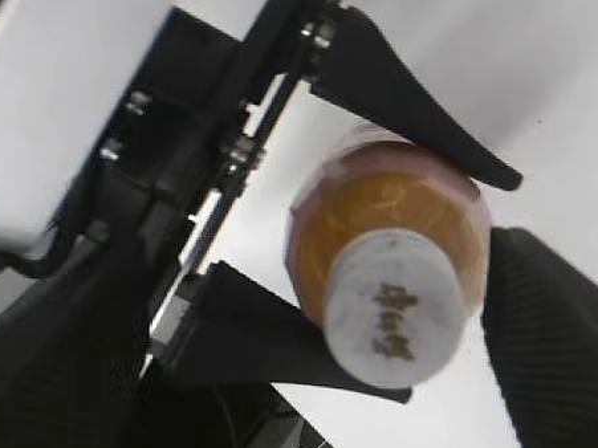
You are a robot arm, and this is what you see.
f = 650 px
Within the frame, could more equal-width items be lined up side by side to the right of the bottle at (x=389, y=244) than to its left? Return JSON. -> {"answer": "no"}
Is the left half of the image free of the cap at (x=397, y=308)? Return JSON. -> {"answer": "yes"}
